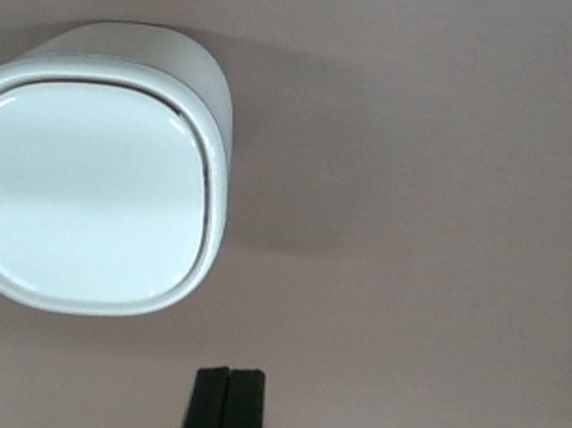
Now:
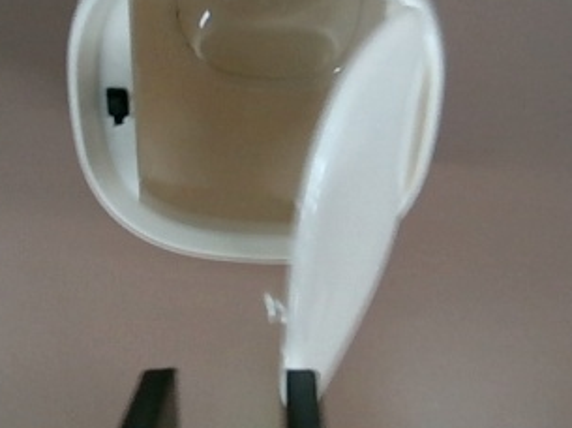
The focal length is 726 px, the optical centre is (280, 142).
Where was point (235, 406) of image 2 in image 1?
out of view
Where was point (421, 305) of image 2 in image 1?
[286, 387]
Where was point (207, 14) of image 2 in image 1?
hidden
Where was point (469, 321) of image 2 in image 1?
[331, 402]
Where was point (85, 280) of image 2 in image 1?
out of view
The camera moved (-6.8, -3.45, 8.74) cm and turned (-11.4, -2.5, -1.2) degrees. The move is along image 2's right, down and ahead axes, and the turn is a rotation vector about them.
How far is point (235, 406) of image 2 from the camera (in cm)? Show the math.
Same point in image 1: out of view, so can't triangulate
Depth by eye ≈ 54.5 cm
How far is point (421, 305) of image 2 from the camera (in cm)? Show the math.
Same point in image 1: (286, 387)
Lens distortion: small
With the camera's turn undone = (286, 387) rotated by (11.4, 2.5, 1.2) degrees = (313, 235)
Shift in x = 313 − 421 = -108 px
Pixels from centre = 313 − 280 = 33 px
Depth = (focal length × move right − pixels from centre × move ahead) / shift = (726 × (-6.8) − 33 × 8.74) / (-108) = (-4936.8 − 288.42) / (-108) = -5225.22 / (-108) = 48.4 cm
